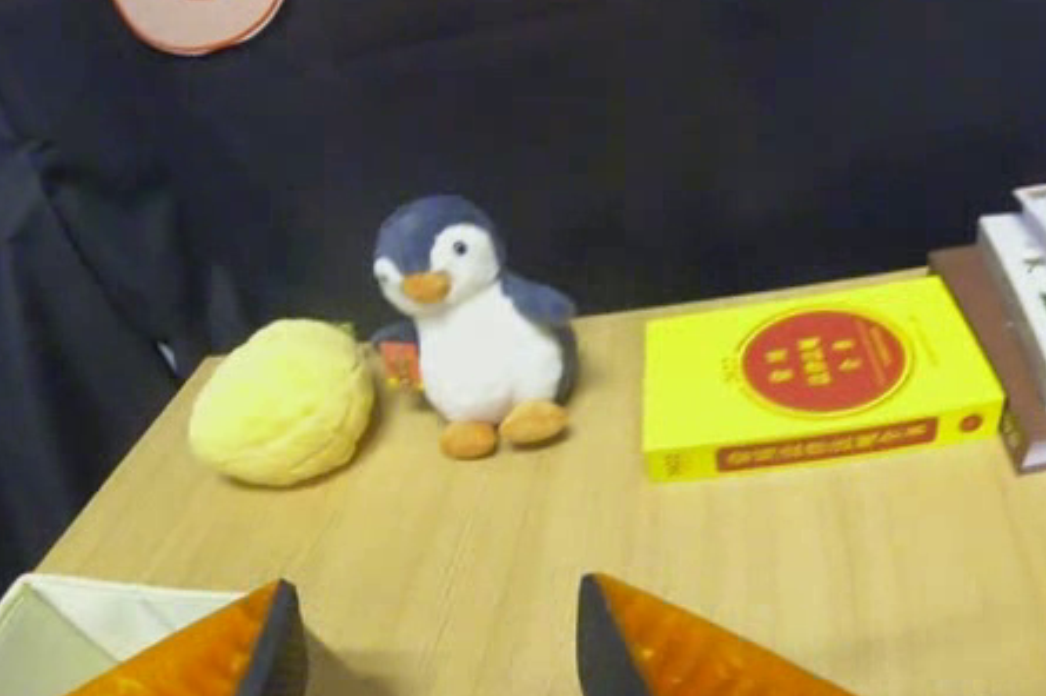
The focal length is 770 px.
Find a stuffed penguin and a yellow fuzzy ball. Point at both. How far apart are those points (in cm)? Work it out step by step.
Stuffed penguin: pixel (478, 330), depth ~ 59.7 cm
Yellow fuzzy ball: pixel (283, 403), depth ~ 61.2 cm
Offset across the image ~ 17.1 cm
Depth offset = 61.2 - 59.7 = 1.5 cm
Straight-line distance = sqrt(offset across the image**2 + depth offset**2) = sqrt(17.1**2 + 1.5**2) = 17.2 cm
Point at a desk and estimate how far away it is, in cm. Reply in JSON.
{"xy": [964, 600], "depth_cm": 33.4}
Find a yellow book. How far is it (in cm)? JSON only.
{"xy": [816, 377], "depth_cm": 51.4}
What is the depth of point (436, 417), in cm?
66.8
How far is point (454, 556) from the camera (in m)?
0.522
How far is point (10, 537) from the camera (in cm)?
105.8
